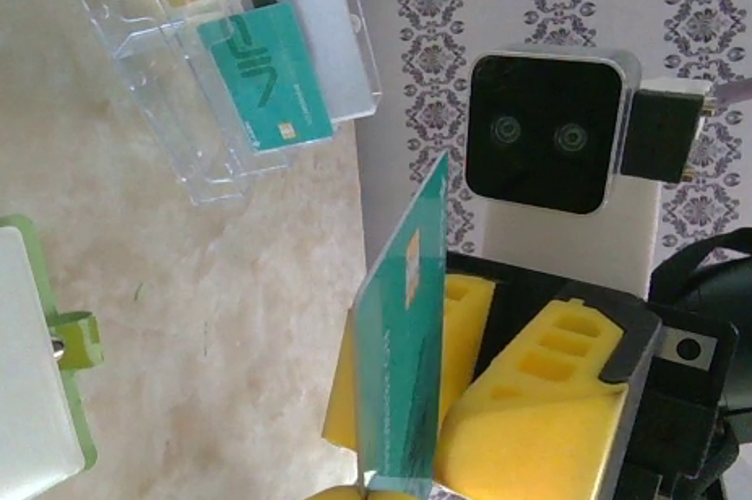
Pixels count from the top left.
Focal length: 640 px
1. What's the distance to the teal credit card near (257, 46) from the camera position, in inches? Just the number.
13.6
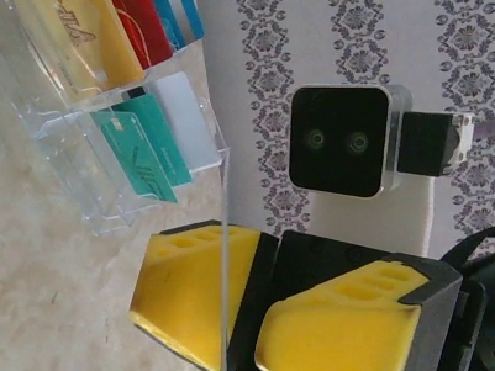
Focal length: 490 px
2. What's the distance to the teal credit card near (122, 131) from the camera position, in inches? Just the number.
14.6
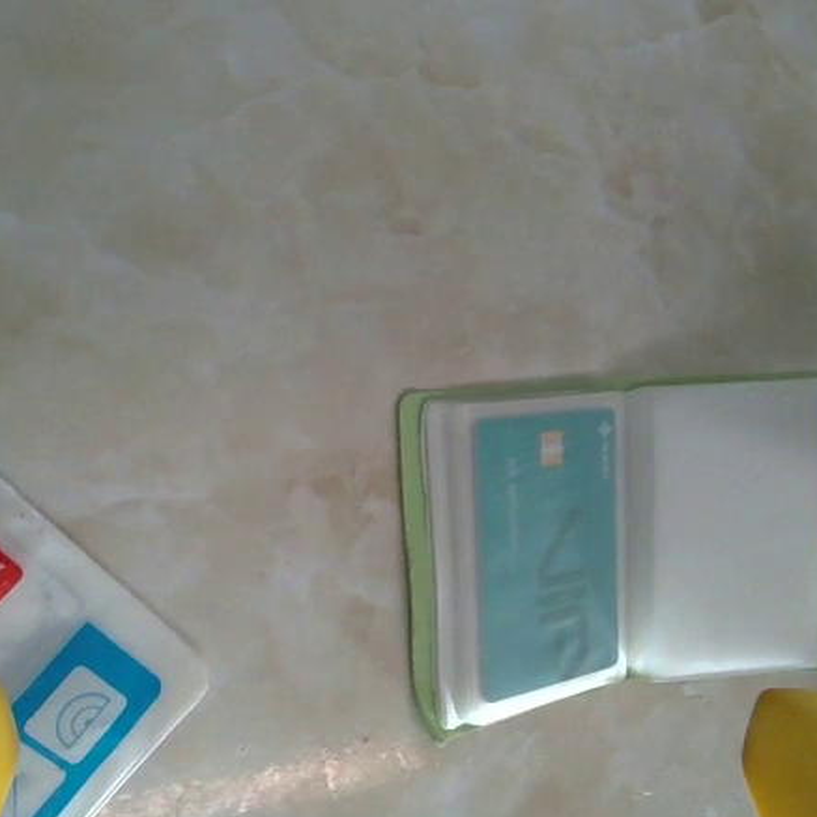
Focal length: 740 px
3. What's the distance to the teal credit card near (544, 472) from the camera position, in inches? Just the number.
8.8
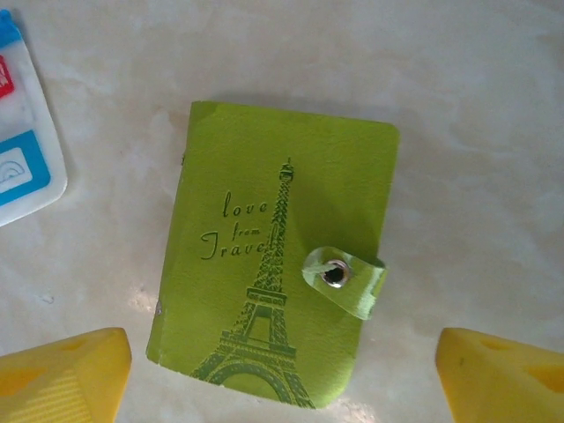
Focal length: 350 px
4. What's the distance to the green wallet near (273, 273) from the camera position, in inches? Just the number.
4.8
